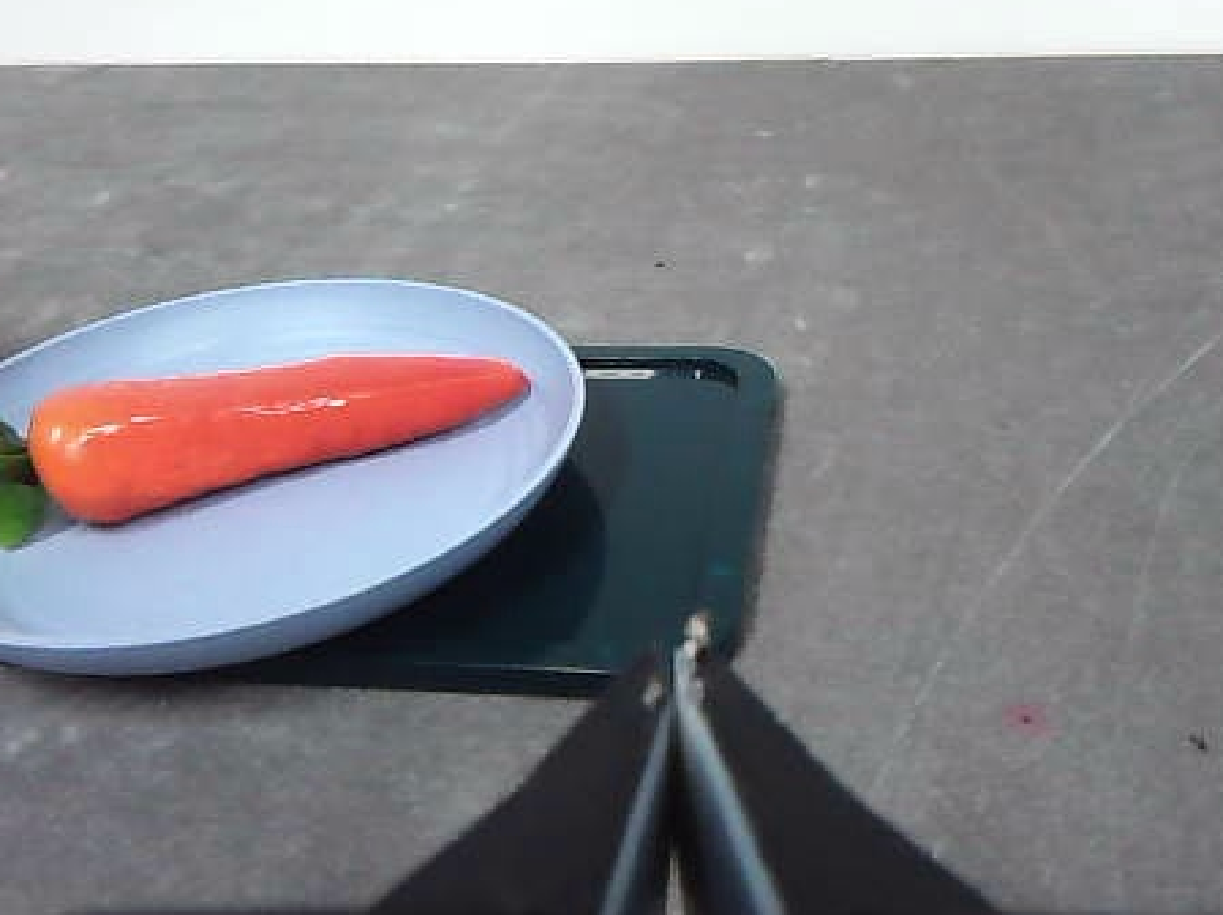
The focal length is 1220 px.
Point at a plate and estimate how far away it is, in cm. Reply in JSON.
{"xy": [262, 567], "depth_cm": 33.5}
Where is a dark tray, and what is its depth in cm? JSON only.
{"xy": [644, 532], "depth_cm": 34.8}
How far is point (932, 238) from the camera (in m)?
0.514
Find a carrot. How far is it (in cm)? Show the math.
Location: (123, 450)
Opposite edges: (35, 460), (495, 408)
Apparent size = √((495 − 35)² + (460 − 408)²) = 463 px
Physical size ≈ 12.8 cm
Depth = focal length × physical size ÷ apparent size = 1220 × 12.8 ÷ 463 = 33.7 cm
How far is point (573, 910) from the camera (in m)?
0.078
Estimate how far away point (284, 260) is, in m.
0.534
